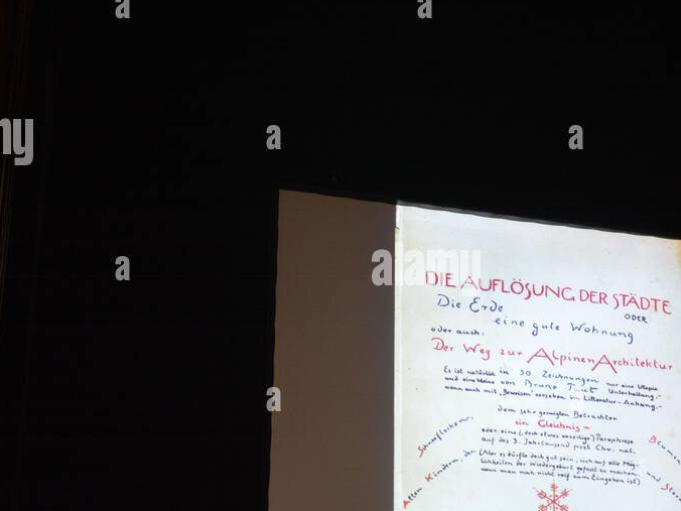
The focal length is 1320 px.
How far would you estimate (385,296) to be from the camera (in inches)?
176

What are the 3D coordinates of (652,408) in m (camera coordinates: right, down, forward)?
(1.11, 0.54, 4.61)

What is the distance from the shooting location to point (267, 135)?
458 cm

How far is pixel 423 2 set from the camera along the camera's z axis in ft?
16.2

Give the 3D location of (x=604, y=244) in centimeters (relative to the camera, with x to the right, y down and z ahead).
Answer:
(97, -4, 479)

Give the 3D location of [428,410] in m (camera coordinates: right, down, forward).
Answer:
(0.29, 0.52, 4.38)

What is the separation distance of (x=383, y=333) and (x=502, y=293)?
479 mm

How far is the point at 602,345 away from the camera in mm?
4631

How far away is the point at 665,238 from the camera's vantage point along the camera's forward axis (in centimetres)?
490

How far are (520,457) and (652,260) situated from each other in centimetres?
97

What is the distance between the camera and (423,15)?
493 cm

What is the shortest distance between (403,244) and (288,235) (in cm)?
41

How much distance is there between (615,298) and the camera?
4.72m

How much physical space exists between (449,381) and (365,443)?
387 millimetres

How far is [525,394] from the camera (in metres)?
4.49

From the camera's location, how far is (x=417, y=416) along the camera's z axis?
436 cm

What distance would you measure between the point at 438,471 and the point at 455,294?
2.07 feet

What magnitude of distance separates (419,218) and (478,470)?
2.98 ft
